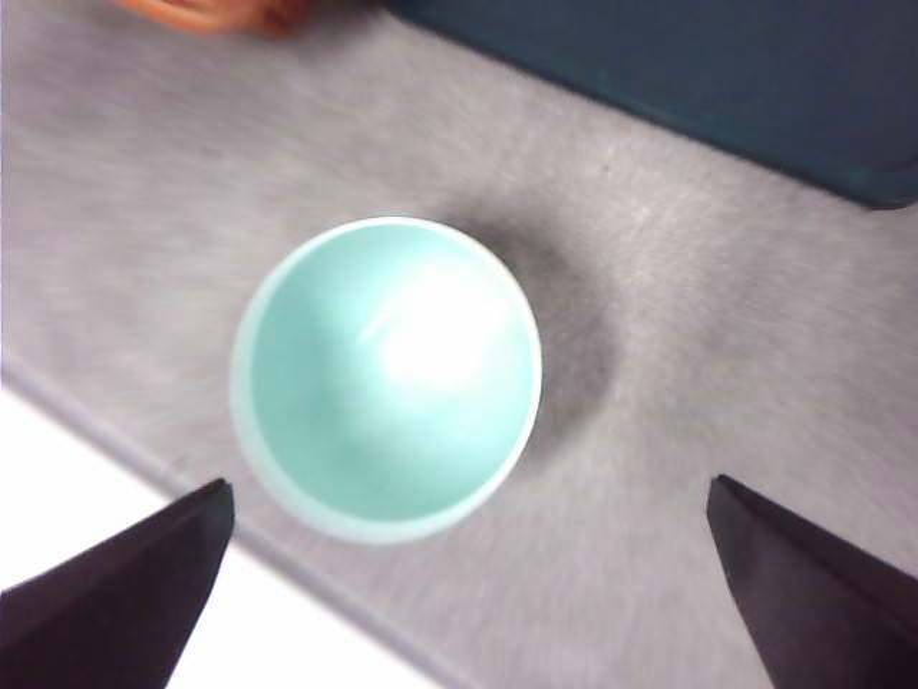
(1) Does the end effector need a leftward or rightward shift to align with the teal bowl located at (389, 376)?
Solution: left
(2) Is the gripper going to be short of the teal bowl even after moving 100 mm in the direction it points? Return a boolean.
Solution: true
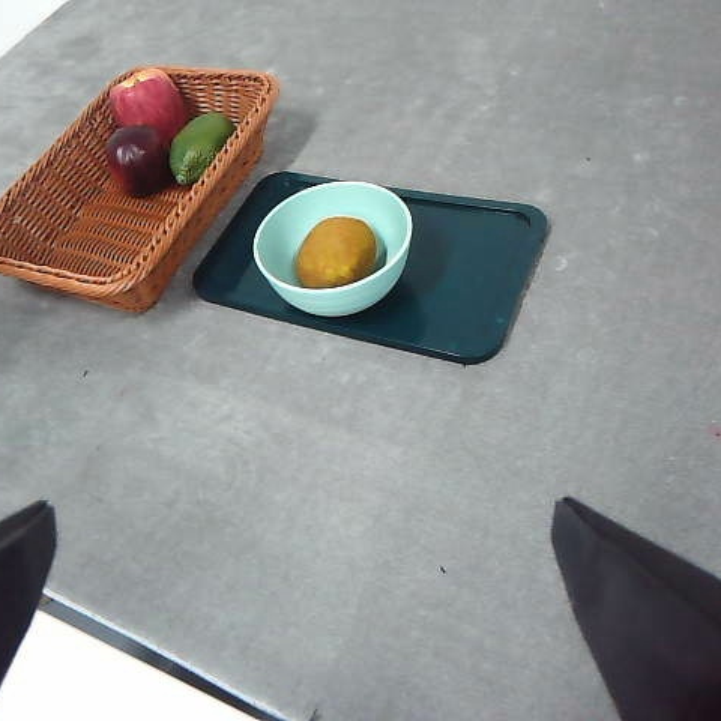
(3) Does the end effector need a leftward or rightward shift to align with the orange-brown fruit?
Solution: right
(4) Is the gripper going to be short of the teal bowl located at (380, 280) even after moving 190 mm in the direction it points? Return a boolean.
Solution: true
